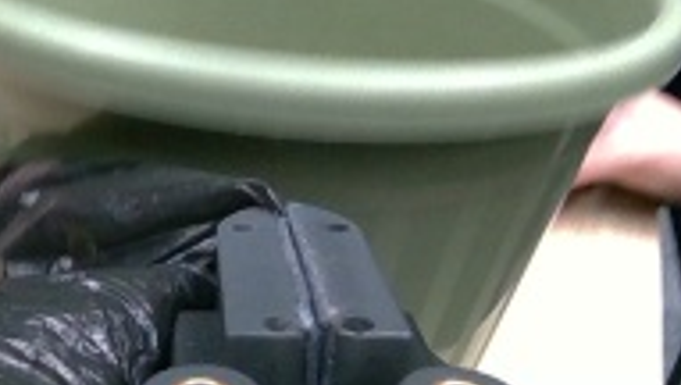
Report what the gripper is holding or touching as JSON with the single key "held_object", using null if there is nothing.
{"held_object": "black plastic bag or sheet"}

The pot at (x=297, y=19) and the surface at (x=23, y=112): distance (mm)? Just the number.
187

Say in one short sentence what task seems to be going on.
The gripper seems to be handling a black plastic bag at a green container, perhaps to line it or put the bag inside.

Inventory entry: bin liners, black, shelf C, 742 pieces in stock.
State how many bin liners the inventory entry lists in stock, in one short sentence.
The entry lists 742 pieces in stock.

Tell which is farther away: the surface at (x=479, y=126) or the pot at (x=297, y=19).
pot at (x=297, y=19)

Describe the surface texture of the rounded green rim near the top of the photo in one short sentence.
The green rim looks smooth with a soft sheen.

